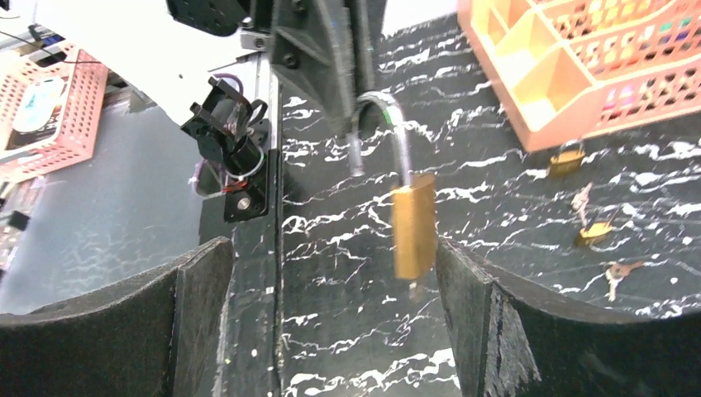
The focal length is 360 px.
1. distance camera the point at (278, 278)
46.1 cm
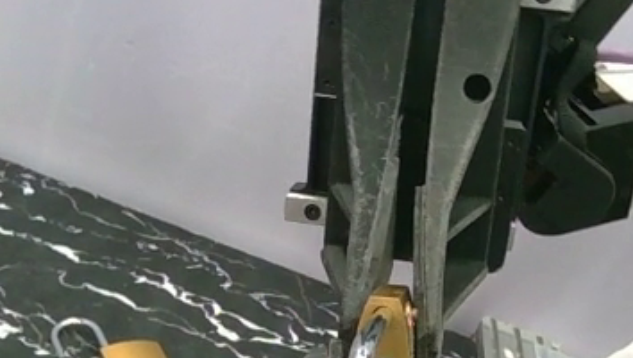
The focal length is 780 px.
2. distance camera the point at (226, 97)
78.1 cm
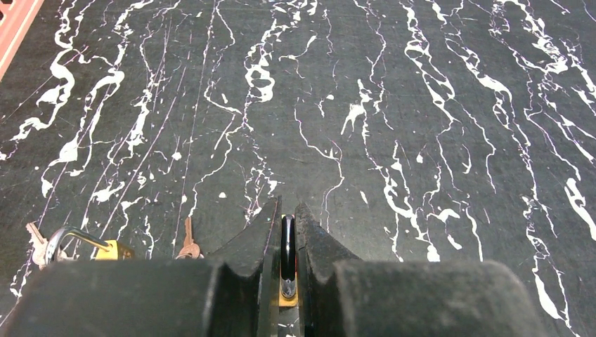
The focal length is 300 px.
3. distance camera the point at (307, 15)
31.4 cm
